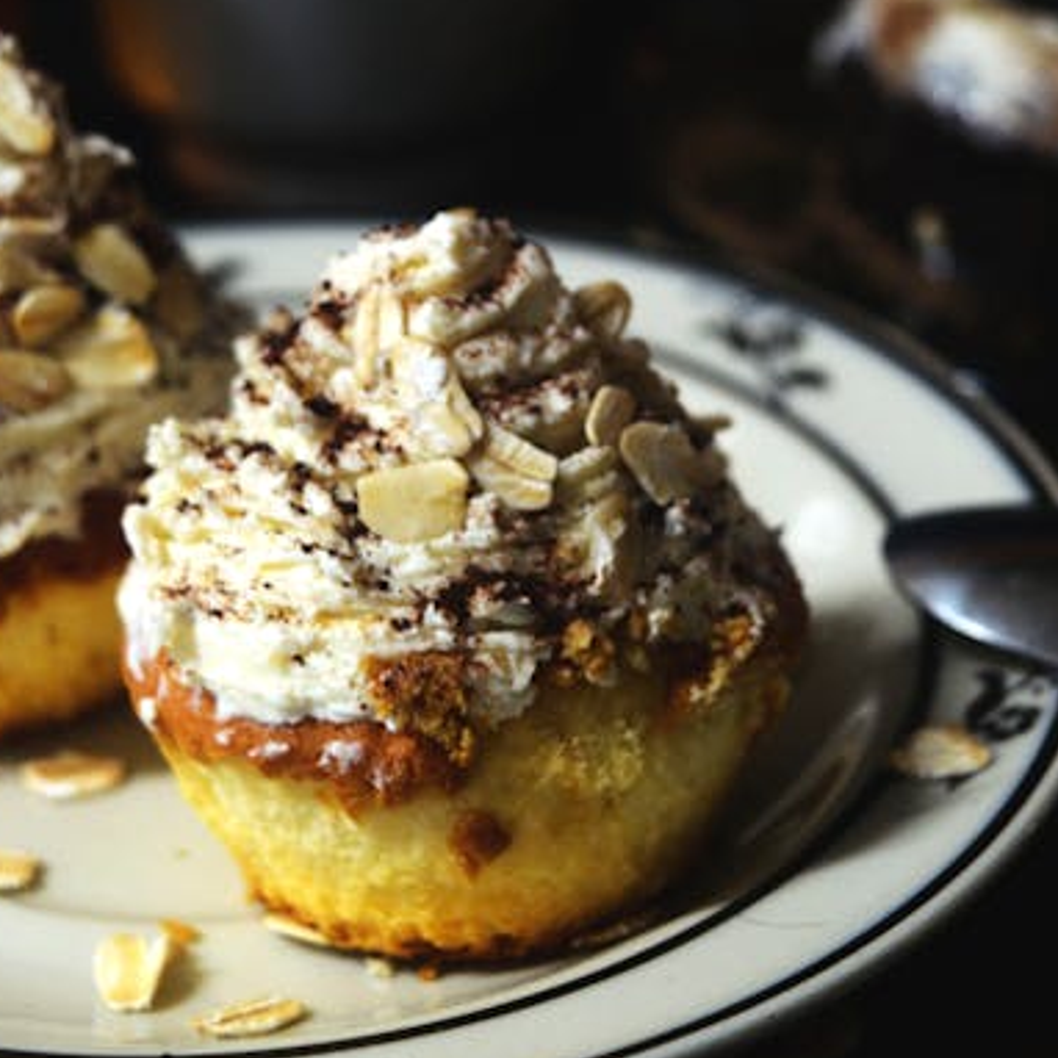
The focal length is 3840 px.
[request] Jaw opening for the cupcake located at 455,605? Round it.
[reply] My estimate is 3 inches.
[request] depth from camera for the white frosting located at 427,400
Round it.
[reply] Roughly 16 inches.
[request] Is the breadth of the white frosting located at 427,400 smaller than 3 inches? Yes or no?
[reply] yes
